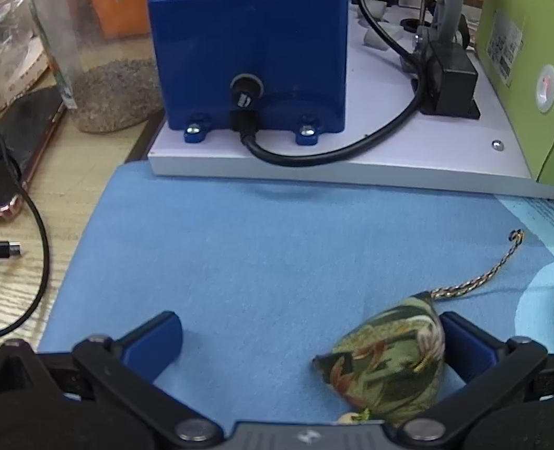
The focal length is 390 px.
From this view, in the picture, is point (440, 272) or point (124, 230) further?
point (124, 230)

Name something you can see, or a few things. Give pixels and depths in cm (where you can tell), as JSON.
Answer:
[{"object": "patterned sachet", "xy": [387, 368], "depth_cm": 11.1}, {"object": "braided cord", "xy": [467, 289]}]

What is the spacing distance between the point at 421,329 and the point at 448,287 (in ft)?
0.194

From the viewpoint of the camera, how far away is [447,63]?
19.6 centimetres

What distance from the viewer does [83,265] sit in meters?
0.180

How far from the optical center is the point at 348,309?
0.158 meters

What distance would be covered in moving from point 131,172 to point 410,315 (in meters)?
0.176

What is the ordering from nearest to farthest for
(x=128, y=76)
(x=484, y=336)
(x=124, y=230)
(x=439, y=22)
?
(x=484, y=336) → (x=124, y=230) → (x=439, y=22) → (x=128, y=76)

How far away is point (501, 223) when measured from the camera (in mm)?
178

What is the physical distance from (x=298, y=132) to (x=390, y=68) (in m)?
0.104

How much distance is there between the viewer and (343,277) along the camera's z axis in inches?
6.60

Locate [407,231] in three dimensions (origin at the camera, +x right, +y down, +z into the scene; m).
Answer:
(0.063, 0.003, 0.180)

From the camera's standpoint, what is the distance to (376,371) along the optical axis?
4.44 inches

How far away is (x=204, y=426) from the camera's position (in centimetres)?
6.2

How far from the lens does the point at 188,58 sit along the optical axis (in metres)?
0.180

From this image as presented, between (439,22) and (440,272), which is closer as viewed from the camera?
(440,272)

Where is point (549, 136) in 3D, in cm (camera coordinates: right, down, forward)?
(13.4, -4.4, 15.6)

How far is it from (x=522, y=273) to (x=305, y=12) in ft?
0.521
